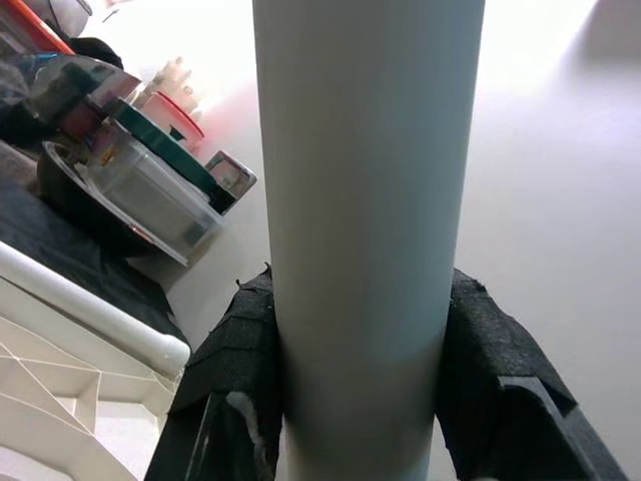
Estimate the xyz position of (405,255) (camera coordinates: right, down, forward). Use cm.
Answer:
(1.2, 0.2, 6.2)

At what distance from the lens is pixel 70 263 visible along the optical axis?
0.708 m

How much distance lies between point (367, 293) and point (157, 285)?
1.025 meters

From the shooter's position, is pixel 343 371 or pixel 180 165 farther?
pixel 180 165

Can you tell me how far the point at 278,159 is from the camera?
2.47 inches

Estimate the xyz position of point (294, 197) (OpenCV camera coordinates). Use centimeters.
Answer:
(-0.5, -0.7, 6.2)

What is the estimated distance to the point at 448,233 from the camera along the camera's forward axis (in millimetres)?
65

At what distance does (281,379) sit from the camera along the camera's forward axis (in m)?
0.079

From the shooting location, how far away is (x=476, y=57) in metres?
0.061

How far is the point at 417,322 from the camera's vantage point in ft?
0.220

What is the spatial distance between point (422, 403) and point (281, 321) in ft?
0.100

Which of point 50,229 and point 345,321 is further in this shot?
point 50,229

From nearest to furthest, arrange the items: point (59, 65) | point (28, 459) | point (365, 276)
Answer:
point (365, 276), point (28, 459), point (59, 65)

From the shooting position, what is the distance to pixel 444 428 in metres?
0.078

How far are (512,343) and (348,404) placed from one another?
29 mm

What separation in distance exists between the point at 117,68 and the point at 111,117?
272mm

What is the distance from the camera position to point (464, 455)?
0.069m

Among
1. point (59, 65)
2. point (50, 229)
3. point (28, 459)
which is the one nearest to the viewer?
point (28, 459)

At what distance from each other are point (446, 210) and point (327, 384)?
36 mm

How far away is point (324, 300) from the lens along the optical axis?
6.5 cm

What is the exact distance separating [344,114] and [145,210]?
94.5 centimetres

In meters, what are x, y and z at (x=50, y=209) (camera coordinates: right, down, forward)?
(-0.564, -0.067, 0.830)

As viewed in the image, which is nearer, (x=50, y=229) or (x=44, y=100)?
(x=50, y=229)
